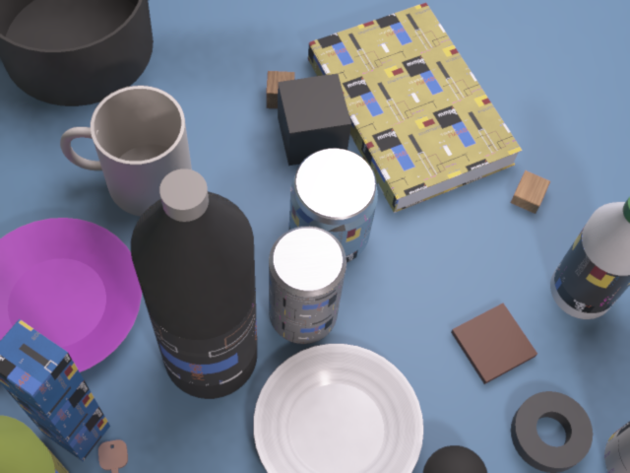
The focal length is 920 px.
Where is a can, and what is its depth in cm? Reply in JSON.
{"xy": [305, 284], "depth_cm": 76.6}
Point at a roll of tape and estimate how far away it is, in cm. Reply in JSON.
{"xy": [568, 420], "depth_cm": 83.0}
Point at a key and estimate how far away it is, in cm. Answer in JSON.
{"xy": [113, 455], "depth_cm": 81.3}
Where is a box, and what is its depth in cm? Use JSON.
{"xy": [50, 390], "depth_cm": 66.0}
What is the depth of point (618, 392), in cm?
86.3
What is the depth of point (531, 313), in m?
0.896
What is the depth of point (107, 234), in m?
0.890
